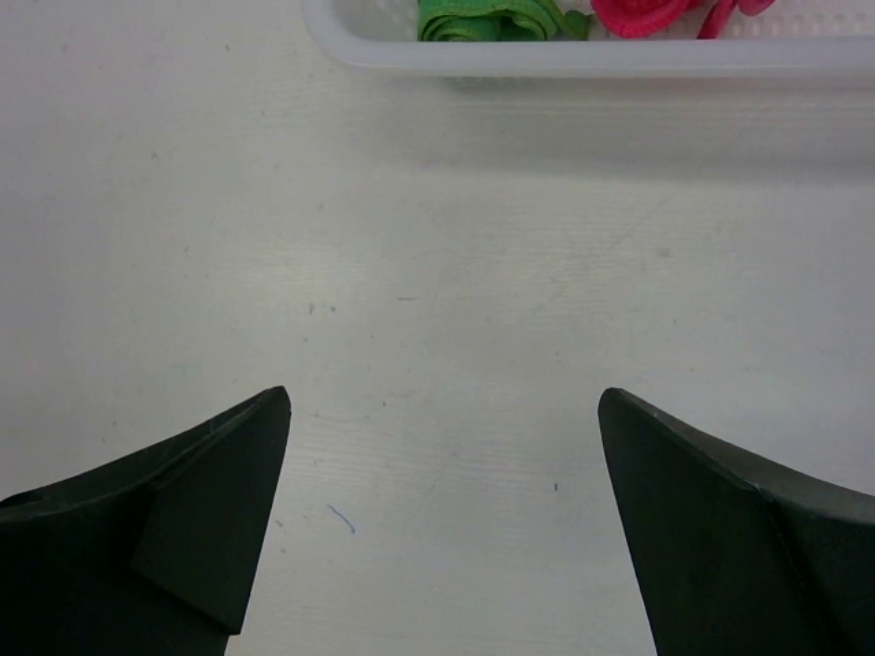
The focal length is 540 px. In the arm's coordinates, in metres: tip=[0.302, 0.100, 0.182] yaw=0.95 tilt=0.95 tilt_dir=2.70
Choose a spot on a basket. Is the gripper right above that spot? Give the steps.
Basket: at (840, 26)
Going straight down, the gripper lands at: (514, 380)
Error right in the picture: about 0.171 m
Error up in the picture: about 0.185 m
Picture right, in the arm's axes = (cos(yaw), sin(yaw)) = (cos(0.95), sin(0.95)) = (0.582, 0.813)
Picture up, in the arm's axes = (-sin(yaw), cos(yaw)) = (-0.813, 0.582)
Move = error right * picture right + error up * picture up = 0.171 * (0.582, 0.813) + 0.185 * (-0.813, 0.582) = (-0.051, 0.247) m
Goal = tip + move = (0.302, 0.100) + (-0.051, 0.247) = (0.251, 0.347) m
Distance to move = sqrt((-0.051)^2 + 0.247^2) = 0.252 m
Lined up (within 0.02 m)? 0.252 >= 0.02, so no
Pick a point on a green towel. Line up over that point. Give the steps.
Green towel: at (494, 28)
Going straight down, the gripper lands at: (514, 380)
Error right in the picture: about -0.003 m
Error up in the picture: about 0.179 m
Picture right, in the arm's axes = (cos(yaw), sin(yaw)) = (cos(0.95), sin(0.95)) = (0.582, 0.813)
Picture up, in the arm's axes = (-sin(yaw), cos(yaw)) = (-0.813, 0.582)
Move = error right * picture right + error up * picture up = -0.003 * (0.582, 0.813) + 0.179 * (-0.813, 0.582) = (-0.147, 0.102) m
Goal = tip + move = (0.302, 0.100) + (-0.147, 0.102) = (0.155, 0.202) m
Distance to move = sqrt((-0.147)^2 + 0.102^2) = 0.179 m
Already lined up (within 0.02 m)? 0.179 >= 0.02, so no
